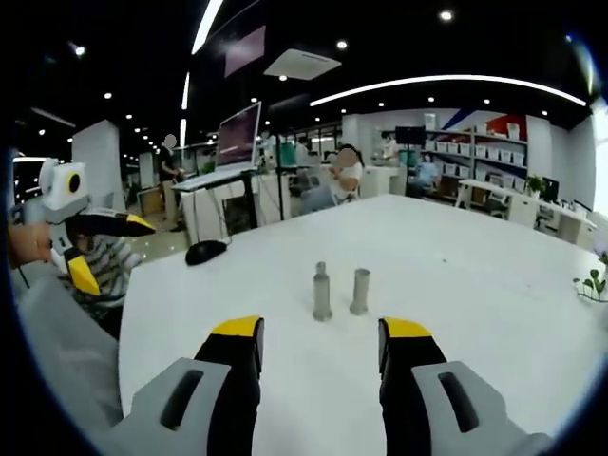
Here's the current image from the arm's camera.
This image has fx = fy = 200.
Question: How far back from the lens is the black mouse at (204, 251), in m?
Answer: approximately 0.41 m

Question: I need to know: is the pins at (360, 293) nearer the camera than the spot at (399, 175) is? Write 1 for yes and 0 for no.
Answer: 1

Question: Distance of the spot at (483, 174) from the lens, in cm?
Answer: approximately 335 cm

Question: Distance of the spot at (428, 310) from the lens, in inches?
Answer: approximately 10 in

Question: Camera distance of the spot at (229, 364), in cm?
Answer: approximately 6 cm

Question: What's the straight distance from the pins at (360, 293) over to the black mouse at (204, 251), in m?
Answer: approximately 0.35 m

